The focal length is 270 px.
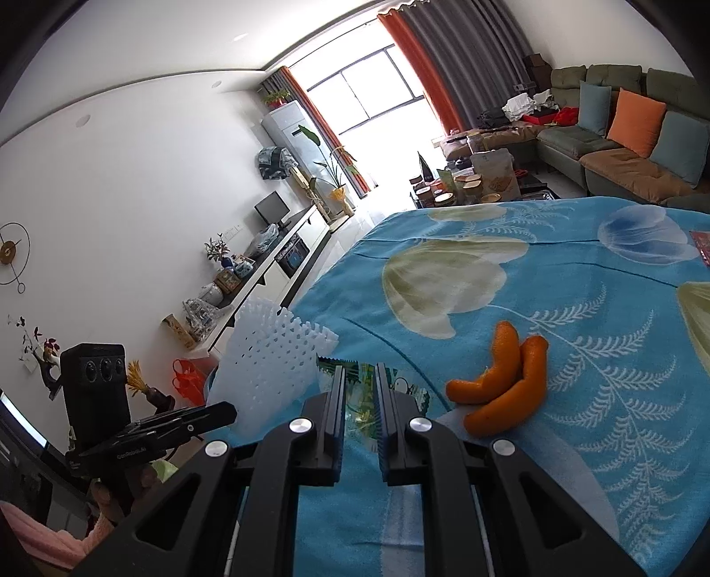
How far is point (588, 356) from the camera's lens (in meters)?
0.125

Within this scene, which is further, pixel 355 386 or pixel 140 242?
pixel 140 242

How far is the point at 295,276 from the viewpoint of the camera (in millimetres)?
2282

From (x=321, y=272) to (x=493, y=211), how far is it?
2105 mm

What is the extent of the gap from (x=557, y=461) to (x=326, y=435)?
123 millimetres

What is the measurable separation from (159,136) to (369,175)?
2.822 metres

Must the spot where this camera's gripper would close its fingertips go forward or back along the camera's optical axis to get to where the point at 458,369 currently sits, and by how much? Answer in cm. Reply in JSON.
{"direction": "forward", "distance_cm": 4.8}

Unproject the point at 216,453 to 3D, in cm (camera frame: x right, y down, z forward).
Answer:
(-4.1, 4.2, 6.3)

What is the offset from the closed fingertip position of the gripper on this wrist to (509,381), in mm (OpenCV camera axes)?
(85, 5, 5)

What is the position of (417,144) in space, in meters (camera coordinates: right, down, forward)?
(0.877, -2.405, 3.446)

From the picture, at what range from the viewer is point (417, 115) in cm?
321.6

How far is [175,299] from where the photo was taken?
1637 mm

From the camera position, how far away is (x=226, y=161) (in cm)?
224.9

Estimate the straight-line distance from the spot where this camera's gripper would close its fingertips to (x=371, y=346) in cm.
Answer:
10.7

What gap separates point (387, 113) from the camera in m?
3.261

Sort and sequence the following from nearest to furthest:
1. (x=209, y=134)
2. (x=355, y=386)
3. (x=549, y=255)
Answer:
1. (x=355, y=386)
2. (x=549, y=255)
3. (x=209, y=134)

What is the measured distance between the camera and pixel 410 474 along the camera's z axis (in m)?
0.064

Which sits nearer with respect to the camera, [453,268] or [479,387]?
[479,387]

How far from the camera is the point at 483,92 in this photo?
223.3 centimetres

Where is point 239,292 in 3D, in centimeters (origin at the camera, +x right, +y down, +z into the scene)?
(-83.3, -10.8, 179.7)

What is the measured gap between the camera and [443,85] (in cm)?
231.5

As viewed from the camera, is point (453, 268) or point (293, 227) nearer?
point (453, 268)

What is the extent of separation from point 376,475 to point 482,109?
12.047ft

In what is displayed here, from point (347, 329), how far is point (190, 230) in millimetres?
2154

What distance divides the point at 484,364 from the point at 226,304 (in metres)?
1.875

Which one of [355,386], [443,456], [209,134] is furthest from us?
[209,134]

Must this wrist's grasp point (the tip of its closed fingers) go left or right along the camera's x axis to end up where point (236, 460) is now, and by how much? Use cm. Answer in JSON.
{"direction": "left", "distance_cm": 3.8}
